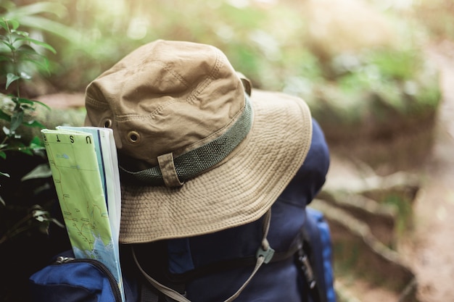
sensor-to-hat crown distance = 72 cm.
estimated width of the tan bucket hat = 26 cm.
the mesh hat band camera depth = 73 cm.
